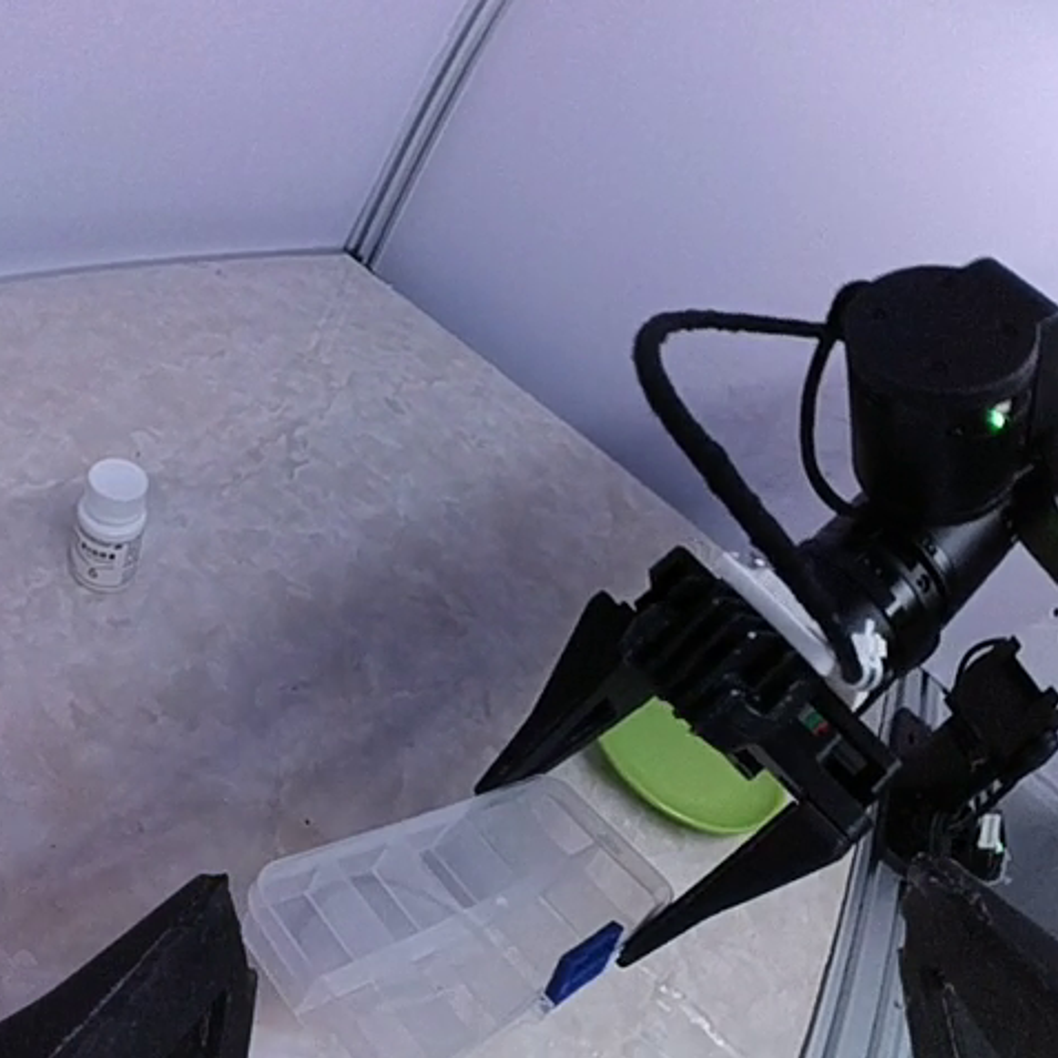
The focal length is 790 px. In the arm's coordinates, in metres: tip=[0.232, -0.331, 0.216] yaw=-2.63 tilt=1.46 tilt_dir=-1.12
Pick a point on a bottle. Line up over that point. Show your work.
Bottle: at (105, 548)
Spot straight below the gripper: below the image
Error right in the image ≈ -0.143 m
Error up in the image ≈ 0.210 m
Image right, in the arm's axes = (cos(yaw), sin(yaw)) = (cos(-2.63), sin(-2.63)) = (-0.872, -0.490)
Image up, in the arm's axes = (-sin(yaw), cos(yaw)) = (0.490, -0.872)
Move = error right × image right + error up × image up = -0.143 × (-0.872, -0.490) + 0.210 × (0.490, -0.872) = (0.228, -0.113) m
Target = tip + move = (0.232, -0.331) + (0.228, -0.113) = (0.460, -0.444) m
Length of the move = √(0.228² + (-0.113)²) = 0.254 m
Lined up before the move (within 0.02 m)? 0.254 ≥ 0.02, so no
